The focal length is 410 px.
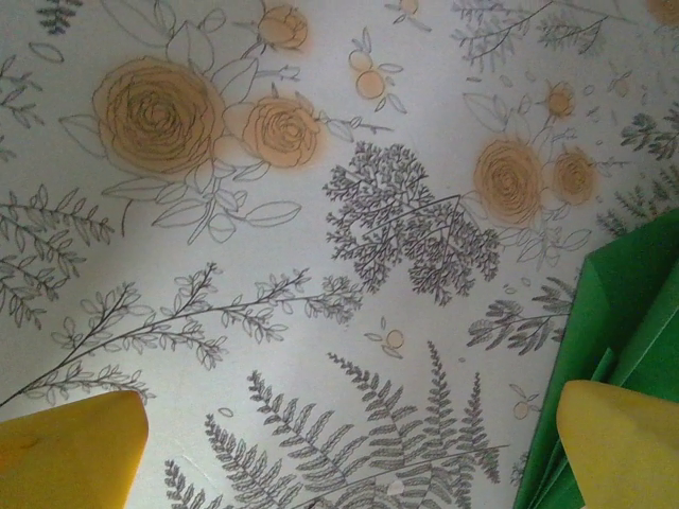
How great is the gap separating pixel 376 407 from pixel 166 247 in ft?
0.319

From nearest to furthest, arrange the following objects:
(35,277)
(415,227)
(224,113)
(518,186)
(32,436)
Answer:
1. (32,436)
2. (35,277)
3. (224,113)
4. (415,227)
5. (518,186)

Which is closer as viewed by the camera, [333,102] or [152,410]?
[152,410]

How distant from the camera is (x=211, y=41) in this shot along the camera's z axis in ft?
0.472

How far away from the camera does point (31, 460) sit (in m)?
0.064

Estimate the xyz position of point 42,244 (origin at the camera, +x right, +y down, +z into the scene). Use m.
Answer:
(-0.090, -0.003, 0.123)

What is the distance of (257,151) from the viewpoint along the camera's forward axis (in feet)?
0.485

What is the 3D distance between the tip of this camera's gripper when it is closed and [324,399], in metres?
0.062

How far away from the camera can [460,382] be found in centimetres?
17.5

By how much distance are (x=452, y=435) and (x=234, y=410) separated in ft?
0.299

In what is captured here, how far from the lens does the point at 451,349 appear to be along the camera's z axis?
174mm

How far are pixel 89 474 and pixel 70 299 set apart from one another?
67 mm

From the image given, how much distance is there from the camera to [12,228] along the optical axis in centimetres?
12.0

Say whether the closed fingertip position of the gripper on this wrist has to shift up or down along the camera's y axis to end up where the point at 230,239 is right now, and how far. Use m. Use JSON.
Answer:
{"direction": "up", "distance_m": 0.040}

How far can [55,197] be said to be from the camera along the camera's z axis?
0.409 ft

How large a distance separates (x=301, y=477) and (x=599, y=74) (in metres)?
0.241

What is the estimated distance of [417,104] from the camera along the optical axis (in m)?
0.174

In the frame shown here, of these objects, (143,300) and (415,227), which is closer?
(143,300)

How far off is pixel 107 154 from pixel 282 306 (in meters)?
0.076

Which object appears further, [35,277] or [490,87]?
[490,87]

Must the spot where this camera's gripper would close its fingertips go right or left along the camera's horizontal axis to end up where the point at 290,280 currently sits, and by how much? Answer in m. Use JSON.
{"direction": "left", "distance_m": 0.021}

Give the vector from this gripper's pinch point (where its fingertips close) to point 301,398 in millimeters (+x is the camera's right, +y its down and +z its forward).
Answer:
(-17, 17, 56)

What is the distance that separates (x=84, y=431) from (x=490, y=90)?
0.637 ft

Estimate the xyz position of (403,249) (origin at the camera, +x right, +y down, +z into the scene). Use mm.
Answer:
(24, -2, 168)

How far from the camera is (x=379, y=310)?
6.40 inches

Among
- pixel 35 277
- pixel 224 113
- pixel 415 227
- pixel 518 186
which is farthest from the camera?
pixel 518 186

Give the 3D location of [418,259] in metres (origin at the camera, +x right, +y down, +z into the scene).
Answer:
(0.031, 0.002, 0.170)
